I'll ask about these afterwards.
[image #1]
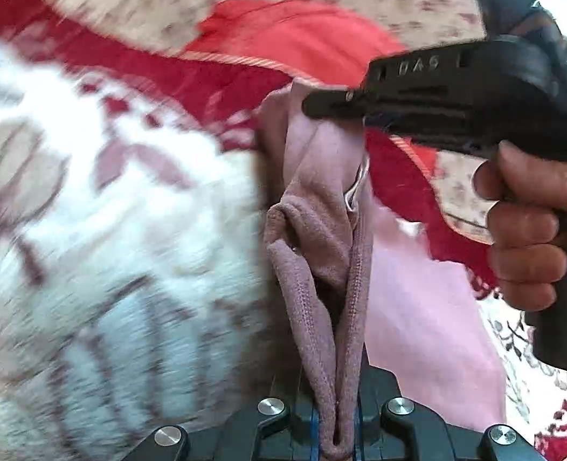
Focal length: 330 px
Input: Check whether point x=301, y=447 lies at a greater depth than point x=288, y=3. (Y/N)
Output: N
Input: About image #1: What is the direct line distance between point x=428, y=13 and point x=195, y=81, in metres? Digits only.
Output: 0.449
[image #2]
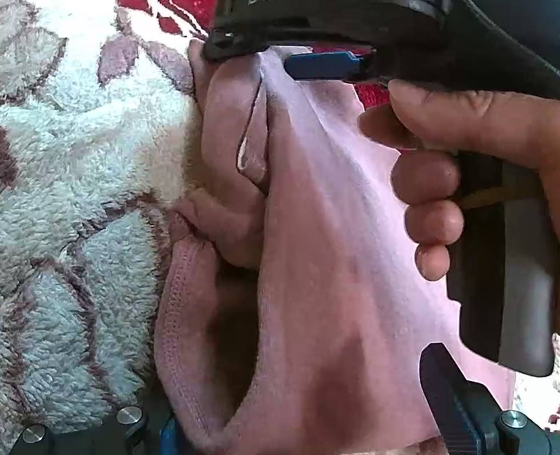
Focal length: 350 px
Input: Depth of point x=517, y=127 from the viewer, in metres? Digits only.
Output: 0.089
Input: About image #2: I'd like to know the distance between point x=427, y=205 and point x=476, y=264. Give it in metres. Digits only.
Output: 0.031
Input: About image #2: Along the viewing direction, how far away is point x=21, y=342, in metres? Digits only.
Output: 0.169
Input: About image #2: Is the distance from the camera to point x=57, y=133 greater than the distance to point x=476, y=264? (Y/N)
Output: Y
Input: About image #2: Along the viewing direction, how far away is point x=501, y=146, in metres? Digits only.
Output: 0.098
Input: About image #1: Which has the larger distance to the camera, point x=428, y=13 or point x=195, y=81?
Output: point x=428, y=13
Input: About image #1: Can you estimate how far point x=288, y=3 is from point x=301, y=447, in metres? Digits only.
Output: 0.479
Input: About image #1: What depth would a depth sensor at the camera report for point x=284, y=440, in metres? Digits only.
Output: 0.070
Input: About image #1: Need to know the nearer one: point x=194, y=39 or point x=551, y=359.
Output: point x=551, y=359
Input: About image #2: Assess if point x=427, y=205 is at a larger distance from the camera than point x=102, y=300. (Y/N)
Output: N
